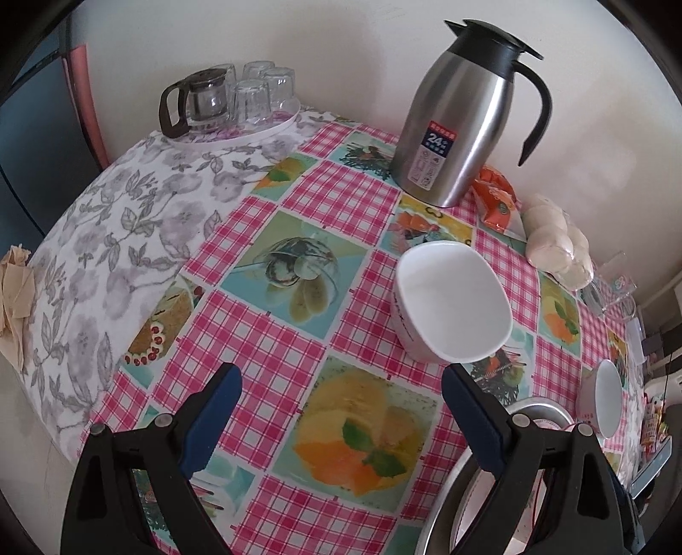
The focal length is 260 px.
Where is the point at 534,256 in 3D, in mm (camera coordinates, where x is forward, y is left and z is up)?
(305, -287, 54)

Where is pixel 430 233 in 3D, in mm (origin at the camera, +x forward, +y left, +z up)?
(310, -114, 75)

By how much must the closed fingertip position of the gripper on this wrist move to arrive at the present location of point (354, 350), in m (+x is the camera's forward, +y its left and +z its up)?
(0.098, -0.013, -0.016)

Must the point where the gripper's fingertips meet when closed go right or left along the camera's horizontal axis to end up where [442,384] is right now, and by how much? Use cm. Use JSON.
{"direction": "right", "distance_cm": 4.6}

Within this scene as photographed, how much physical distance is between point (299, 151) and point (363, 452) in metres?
0.392

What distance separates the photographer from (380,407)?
0.208 meters

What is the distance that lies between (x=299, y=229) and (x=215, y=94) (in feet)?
1.032

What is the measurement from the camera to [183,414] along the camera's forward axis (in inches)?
2.71

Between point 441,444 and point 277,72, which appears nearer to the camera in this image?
point 441,444

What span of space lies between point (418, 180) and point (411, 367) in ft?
0.791

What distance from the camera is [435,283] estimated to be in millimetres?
258

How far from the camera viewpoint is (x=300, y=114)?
0.417 m

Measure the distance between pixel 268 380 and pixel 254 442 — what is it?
0.055 metres

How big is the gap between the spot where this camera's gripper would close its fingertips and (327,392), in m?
0.092

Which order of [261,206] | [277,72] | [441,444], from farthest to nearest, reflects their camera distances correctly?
[277,72]
[261,206]
[441,444]

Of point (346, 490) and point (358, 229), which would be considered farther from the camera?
point (358, 229)

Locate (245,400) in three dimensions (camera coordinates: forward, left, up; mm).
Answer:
(193, 78, -88)

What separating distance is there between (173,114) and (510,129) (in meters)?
0.612

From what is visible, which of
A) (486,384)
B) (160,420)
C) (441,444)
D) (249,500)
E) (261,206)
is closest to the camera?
(160,420)

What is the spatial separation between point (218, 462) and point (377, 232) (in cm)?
28.4

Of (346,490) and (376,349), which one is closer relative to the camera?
(346,490)

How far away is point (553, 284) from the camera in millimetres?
315

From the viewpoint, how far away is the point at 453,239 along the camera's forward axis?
31.4 centimetres

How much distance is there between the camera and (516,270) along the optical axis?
309mm

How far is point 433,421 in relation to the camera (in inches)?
8.17

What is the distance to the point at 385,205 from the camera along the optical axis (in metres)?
0.318

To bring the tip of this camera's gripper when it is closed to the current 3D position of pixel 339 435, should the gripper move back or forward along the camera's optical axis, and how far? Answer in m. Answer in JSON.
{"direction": "forward", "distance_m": 0.062}
